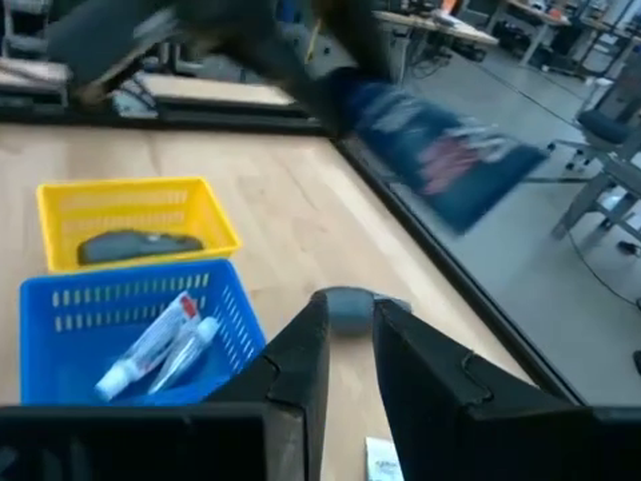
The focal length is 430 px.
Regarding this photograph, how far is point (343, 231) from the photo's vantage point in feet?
1.81

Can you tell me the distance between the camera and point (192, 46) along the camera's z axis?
0.538 ft

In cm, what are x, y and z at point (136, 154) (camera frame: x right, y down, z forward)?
(-23.4, -10.9, 53.9)

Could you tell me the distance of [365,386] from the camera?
383 mm

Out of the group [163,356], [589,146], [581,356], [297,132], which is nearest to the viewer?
[163,356]

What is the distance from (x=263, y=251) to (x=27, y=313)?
0.799 feet

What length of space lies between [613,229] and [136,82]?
3.44 meters

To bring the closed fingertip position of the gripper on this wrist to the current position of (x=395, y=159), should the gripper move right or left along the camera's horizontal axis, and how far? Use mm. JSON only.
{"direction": "right", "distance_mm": 23}

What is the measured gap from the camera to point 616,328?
2.17m

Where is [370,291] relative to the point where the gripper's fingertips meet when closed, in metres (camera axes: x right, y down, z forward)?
(0.042, 0.032, 0.318)

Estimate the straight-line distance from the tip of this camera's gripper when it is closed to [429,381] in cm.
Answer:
4.2

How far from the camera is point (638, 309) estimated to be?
7.823 ft

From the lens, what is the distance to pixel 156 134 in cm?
58.9

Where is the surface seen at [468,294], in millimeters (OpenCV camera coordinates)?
(174, 64, 518)

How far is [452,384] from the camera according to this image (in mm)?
64

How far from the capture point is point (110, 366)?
12.54 inches

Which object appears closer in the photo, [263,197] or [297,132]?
[263,197]

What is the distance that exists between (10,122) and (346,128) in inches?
19.85

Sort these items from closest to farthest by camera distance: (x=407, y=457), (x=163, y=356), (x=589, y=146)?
(x=407, y=457)
(x=163, y=356)
(x=589, y=146)

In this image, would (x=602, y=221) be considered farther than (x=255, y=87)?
Yes

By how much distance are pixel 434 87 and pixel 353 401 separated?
4326mm

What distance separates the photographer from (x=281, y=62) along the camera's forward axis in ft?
0.58

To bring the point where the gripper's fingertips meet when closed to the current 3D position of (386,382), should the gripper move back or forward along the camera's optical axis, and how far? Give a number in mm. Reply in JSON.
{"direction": "back", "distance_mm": 18}

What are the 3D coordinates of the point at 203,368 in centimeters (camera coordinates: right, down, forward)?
(-9.4, 10.2, 34.2)

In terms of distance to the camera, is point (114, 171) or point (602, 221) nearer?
point (114, 171)

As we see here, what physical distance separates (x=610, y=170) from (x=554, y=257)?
1.972 feet

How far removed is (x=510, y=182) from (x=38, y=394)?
0.915 ft
